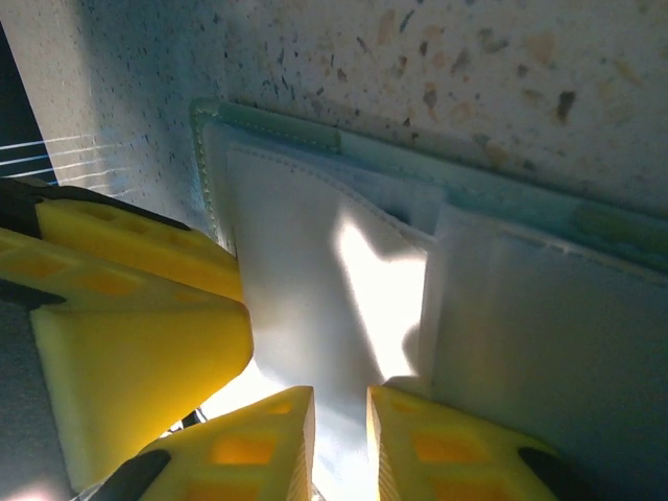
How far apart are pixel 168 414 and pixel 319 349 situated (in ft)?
0.13

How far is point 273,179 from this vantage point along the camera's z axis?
0.09m

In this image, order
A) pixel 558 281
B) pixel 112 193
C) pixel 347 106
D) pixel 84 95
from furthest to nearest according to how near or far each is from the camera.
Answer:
1. pixel 112 193
2. pixel 84 95
3. pixel 347 106
4. pixel 558 281

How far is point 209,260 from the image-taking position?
4.33 inches

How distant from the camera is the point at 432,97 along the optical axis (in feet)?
0.21

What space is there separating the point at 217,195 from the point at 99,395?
6.9 centimetres

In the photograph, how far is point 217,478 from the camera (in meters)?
0.06

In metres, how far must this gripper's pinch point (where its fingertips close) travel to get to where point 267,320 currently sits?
0.04

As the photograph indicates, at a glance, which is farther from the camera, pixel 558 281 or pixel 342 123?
pixel 342 123

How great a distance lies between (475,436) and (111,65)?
0.666 ft

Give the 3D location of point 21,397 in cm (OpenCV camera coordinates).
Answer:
(-5.1, 2.3, 6.6)

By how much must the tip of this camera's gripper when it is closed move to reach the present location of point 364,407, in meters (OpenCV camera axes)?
(0.006, 0.003, 0.007)

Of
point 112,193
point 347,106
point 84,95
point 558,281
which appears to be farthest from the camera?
point 112,193

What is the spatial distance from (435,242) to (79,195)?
10.8 centimetres

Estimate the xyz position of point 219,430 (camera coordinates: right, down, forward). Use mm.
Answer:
(-20, 30, 70)

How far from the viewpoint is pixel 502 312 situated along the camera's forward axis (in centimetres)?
6.1

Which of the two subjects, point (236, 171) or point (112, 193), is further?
point (112, 193)

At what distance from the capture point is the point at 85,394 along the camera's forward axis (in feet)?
0.22

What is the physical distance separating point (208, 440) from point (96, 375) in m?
0.02

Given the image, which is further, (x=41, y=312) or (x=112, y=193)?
(x=112, y=193)

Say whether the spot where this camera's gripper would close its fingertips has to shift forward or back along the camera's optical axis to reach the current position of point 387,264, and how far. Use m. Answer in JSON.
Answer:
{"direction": "back", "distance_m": 0.017}

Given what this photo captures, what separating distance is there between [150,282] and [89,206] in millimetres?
51

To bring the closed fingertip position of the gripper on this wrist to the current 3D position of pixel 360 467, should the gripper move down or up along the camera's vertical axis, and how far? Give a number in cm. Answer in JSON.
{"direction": "down", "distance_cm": 2.4}

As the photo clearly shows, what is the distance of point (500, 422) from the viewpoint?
0.07 m

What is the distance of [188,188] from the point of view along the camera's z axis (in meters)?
0.16

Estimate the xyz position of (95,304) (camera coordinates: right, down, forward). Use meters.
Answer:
(-0.040, 0.008, 0.068)

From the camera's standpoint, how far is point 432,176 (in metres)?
0.07
